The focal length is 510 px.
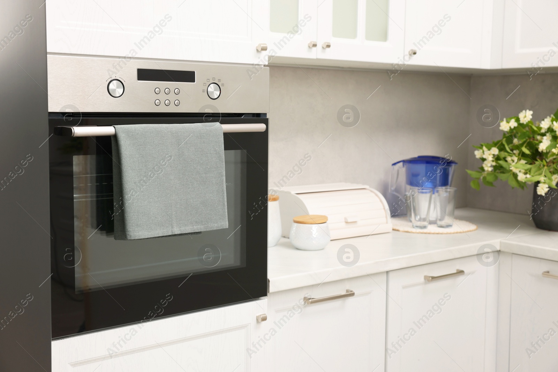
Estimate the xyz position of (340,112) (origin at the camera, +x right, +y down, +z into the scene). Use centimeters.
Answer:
(25, -30, 202)

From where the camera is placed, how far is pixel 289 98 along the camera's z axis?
189 centimetres

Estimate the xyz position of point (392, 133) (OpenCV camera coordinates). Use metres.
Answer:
(0.49, -0.23, 2.18)

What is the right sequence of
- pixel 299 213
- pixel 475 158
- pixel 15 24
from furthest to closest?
pixel 475 158 → pixel 299 213 → pixel 15 24

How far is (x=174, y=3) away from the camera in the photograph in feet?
3.62

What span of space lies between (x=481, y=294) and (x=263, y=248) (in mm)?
920

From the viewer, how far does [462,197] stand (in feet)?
8.12

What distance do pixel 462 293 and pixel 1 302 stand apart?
1377 millimetres

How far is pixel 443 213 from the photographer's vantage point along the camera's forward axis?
6.48 feet

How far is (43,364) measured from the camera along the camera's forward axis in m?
1.02

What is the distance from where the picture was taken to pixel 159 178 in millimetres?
1061

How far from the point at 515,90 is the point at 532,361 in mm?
1180

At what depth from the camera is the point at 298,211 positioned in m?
1.74

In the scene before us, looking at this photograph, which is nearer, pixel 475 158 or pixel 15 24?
pixel 15 24

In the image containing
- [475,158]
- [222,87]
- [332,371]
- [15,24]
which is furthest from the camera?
[475,158]

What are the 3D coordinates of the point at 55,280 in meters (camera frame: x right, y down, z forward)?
(-0.45, 0.19, 1.02)

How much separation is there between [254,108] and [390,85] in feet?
3.60

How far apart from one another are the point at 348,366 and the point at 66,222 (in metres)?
0.90

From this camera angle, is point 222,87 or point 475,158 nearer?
point 222,87

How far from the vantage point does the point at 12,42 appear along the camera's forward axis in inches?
37.0

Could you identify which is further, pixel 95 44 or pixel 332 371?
pixel 332 371

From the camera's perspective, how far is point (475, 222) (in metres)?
2.10

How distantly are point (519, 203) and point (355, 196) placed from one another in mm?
925
